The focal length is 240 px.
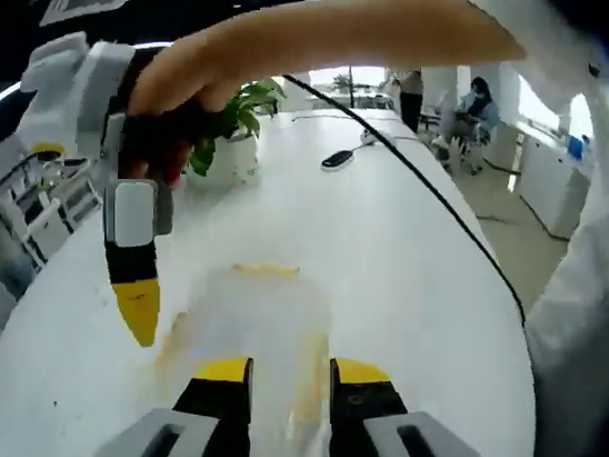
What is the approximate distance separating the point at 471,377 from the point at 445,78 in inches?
170.13

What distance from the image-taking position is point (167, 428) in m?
0.040

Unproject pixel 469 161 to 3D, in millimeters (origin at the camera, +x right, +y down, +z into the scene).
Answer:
(2063, -881, 2330)

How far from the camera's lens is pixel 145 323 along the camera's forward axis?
0.317ft

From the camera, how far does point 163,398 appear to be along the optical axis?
0.525 ft

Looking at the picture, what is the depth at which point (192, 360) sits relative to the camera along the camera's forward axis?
19.9 cm

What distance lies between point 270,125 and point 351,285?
1.154 m

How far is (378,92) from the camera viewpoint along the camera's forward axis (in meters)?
2.575

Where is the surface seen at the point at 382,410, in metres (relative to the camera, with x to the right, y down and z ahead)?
(0.028, 0.060, 0.058)

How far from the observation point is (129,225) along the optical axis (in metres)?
0.086

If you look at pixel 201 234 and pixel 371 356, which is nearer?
pixel 371 356

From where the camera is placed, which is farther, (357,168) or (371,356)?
(357,168)

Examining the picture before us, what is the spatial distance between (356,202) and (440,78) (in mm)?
4049

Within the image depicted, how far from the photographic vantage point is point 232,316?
0.245 meters

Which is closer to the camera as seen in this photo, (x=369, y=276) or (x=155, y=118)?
(x=155, y=118)

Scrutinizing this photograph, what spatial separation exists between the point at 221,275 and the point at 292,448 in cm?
23.4

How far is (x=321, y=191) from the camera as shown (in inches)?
17.98

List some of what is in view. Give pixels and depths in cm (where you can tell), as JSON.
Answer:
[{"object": "black cable", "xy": [429, 186]}, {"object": "white table", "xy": [407, 275], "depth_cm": 26.1}, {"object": "clear plastic container", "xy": [262, 308]}, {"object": "potted plant", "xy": [235, 113], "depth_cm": 45.2}]
